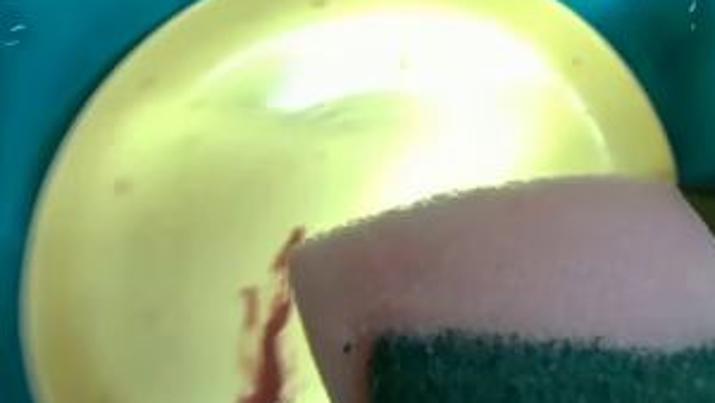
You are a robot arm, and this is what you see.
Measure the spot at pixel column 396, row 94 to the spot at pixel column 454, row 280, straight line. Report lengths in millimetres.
Straight line: 154 millimetres.
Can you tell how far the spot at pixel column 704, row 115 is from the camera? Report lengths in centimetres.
25.1 centimetres, roughly.
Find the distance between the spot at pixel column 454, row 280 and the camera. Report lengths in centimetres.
Its depth is about 7.4 centimetres.
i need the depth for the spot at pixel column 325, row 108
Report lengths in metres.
It's roughly 0.220 metres from the lens.
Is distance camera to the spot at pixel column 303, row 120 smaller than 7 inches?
no
